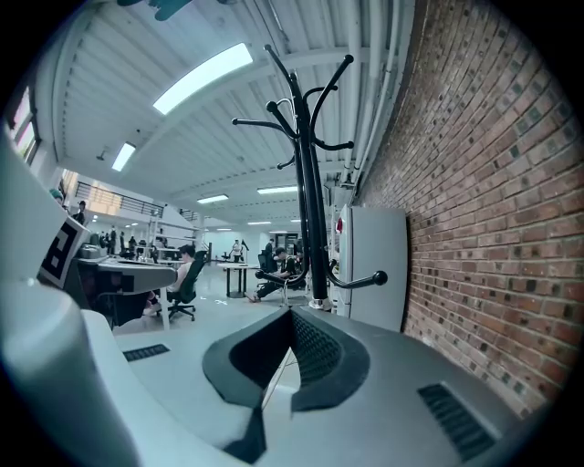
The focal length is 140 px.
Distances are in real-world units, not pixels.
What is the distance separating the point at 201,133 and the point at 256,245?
3.089 m

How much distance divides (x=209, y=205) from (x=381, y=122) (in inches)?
187.39

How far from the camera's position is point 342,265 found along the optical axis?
123.1cm

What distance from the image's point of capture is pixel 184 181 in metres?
3.183

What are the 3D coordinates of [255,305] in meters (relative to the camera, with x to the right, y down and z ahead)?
(-0.735, 1.414, 2.525)

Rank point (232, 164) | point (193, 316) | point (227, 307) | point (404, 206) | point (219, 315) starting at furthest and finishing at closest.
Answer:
point (232, 164)
point (227, 307)
point (219, 315)
point (193, 316)
point (404, 206)

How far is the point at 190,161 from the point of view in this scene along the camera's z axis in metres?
2.400

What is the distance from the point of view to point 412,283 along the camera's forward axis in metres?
0.916

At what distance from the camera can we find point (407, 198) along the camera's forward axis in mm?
1064

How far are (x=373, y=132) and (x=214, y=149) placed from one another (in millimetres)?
2642

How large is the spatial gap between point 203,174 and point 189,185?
0.925 meters

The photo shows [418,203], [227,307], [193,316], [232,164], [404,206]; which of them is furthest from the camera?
[232,164]

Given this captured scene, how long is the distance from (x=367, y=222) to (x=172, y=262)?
5220mm

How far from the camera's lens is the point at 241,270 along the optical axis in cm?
326.1

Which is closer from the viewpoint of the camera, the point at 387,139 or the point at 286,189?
the point at 387,139

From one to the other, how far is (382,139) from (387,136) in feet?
0.593

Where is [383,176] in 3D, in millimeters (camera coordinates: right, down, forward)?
(1266, -808, 1635)

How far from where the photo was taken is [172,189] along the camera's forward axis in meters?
3.444

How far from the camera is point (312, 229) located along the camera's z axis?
0.873 feet

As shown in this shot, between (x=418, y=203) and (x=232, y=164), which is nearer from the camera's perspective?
(x=418, y=203)

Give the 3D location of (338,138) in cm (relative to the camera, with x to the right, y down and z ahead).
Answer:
(77.7, -165.5, 202.5)

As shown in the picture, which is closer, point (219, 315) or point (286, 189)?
point (219, 315)

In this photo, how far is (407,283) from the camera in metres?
0.998
